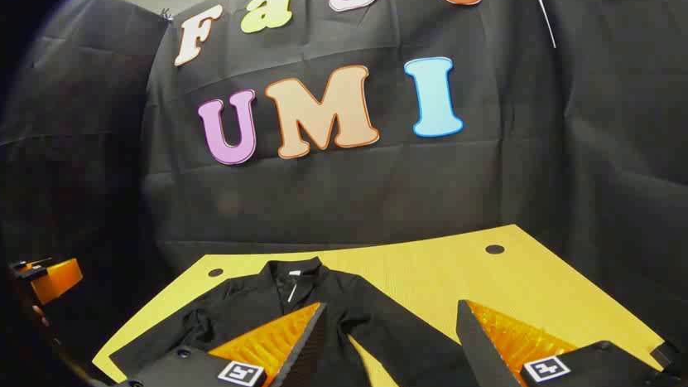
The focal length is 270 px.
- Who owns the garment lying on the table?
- Can't tell from the photo.
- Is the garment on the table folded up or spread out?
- Spread out.
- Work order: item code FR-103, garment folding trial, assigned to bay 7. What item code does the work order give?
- The work order gives the item code FR-103.
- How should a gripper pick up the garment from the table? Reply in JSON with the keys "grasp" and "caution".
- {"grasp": "Pinch a fold of fabric near the collar or shoulder and lift slowly", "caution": "Avoid dragging the sleeves or pulling hard on the fabric"}
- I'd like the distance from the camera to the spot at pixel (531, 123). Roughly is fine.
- 29 inches
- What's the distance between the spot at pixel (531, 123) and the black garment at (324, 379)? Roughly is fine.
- 38 inches
